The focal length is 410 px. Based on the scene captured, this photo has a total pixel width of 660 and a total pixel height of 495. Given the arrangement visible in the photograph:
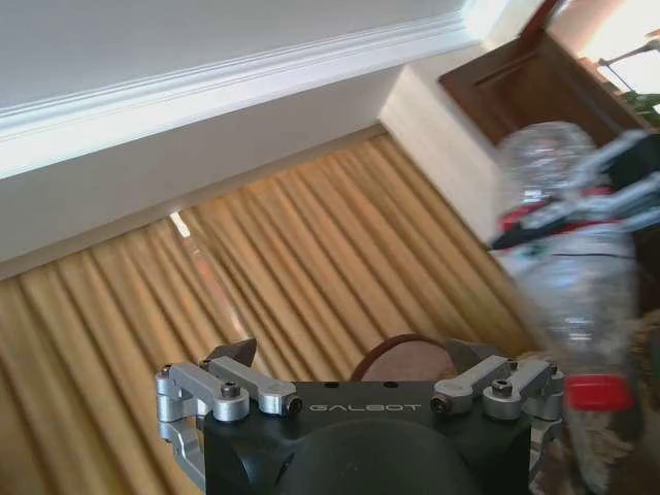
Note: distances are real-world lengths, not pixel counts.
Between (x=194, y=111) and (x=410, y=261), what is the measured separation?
5.328 ft

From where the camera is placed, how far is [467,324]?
8.511 ft

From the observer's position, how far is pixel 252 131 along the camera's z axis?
2011 mm

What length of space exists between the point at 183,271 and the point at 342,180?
125.8 centimetres

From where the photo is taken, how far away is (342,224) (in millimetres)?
2690

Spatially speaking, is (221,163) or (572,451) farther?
(221,163)

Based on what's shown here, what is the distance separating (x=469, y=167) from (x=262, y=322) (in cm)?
142.9

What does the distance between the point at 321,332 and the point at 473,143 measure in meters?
1.33

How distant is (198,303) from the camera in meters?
2.16

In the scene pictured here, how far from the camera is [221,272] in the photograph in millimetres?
2286

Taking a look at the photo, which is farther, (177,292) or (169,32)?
(177,292)

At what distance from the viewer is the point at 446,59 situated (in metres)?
2.43

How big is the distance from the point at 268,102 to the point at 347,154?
3.843 feet

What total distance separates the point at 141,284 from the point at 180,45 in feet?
3.89

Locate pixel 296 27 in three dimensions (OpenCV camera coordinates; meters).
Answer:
(-0.167, -1.072, 1.918)

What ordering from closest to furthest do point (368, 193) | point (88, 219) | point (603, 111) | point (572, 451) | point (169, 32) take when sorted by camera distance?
point (572, 451), point (169, 32), point (88, 219), point (603, 111), point (368, 193)

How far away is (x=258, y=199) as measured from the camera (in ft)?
8.54

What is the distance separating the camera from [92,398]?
1843 mm

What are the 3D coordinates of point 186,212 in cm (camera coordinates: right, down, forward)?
(-86.1, -23.7, 239.9)

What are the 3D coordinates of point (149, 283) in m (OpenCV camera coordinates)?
(-0.967, 0.160, 2.143)

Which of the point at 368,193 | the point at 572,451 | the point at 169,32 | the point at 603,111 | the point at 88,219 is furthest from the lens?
the point at 368,193

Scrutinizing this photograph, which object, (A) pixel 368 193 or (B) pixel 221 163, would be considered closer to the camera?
(B) pixel 221 163

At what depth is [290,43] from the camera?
1.99 meters
